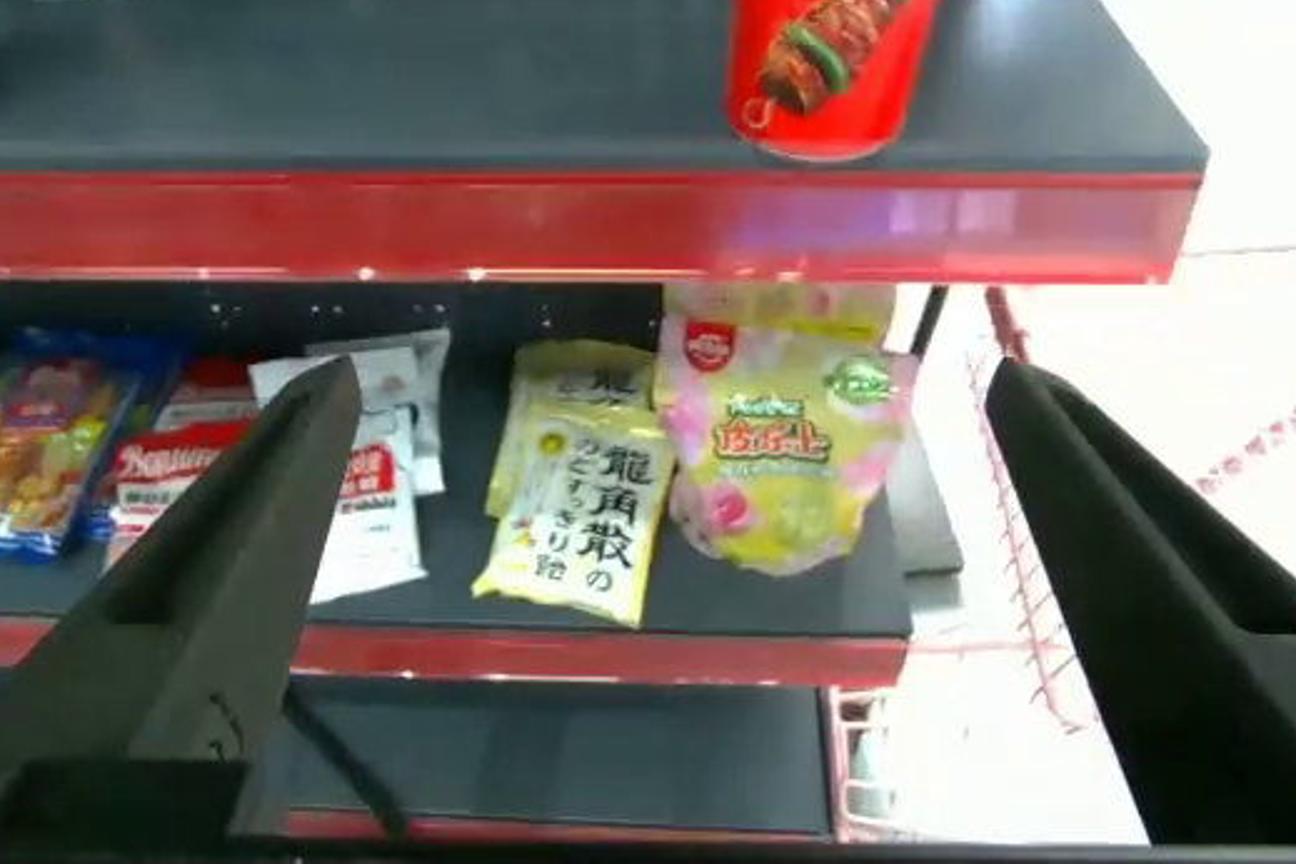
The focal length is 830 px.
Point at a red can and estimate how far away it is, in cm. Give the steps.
Pixel: (827, 18)
Opposite edges: (732, 62), (920, 62)
Apparent size = 920 - 732 = 188 px
Actual size ~ 6.1 cm
Distance from the camera = focal length * actual size / apparent size = 830 * 6.1 / 188 = 26.9 cm
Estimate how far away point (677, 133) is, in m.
0.298
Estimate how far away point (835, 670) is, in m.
0.639
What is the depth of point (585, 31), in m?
0.358
